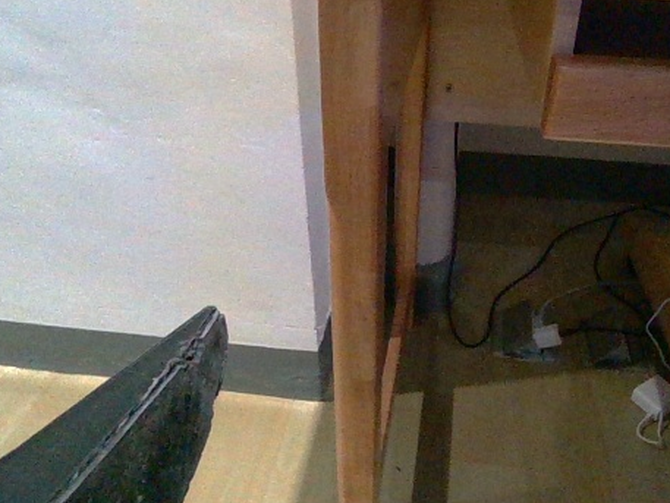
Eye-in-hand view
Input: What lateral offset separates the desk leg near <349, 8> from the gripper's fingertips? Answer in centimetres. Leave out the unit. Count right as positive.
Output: -4.0
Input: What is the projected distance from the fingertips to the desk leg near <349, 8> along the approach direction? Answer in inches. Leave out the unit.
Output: 10.4
